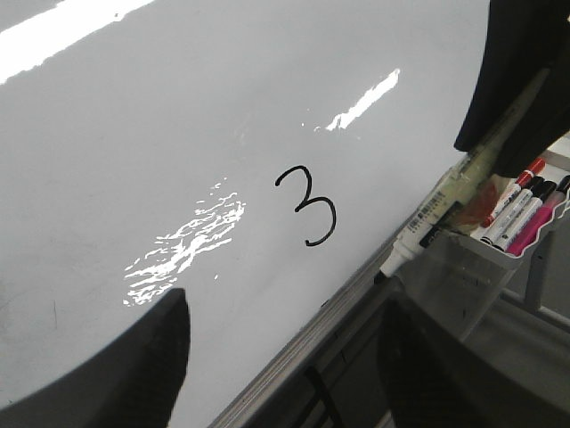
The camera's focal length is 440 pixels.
In the photo, does the whiteboard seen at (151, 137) appear to the left of the hand? (yes/no) yes
What's the z-distance of the whiteboard from the camera? The camera is 316 mm from the whiteboard.
